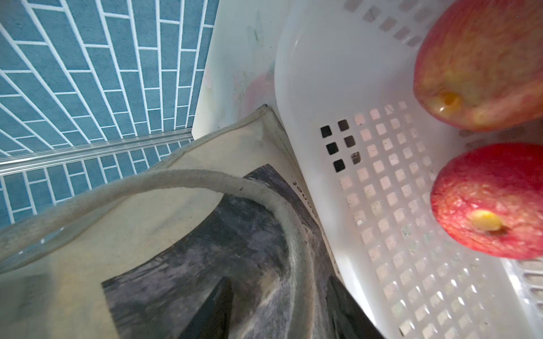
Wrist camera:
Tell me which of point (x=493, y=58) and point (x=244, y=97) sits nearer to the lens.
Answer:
point (x=493, y=58)
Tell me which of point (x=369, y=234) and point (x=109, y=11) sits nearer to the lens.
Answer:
point (x=369, y=234)
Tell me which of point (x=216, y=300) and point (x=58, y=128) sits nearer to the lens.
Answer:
point (x=216, y=300)
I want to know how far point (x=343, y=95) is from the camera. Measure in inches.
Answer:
4.7 inches
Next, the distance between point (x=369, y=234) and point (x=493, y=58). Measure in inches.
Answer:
3.4 inches
